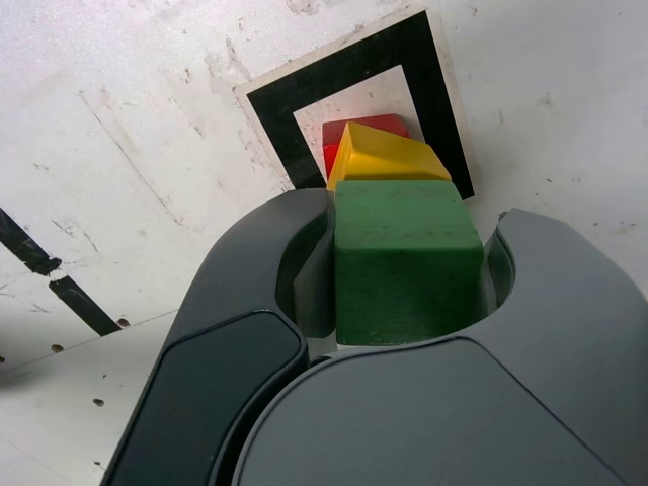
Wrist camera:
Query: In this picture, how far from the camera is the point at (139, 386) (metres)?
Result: 0.332 metres
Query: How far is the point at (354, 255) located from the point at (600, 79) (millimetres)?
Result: 192 millimetres
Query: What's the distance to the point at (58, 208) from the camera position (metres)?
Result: 0.241 metres
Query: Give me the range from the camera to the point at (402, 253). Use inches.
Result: 3.9 inches
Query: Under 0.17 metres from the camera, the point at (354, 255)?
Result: yes
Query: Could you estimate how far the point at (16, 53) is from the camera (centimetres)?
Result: 19.4 centimetres
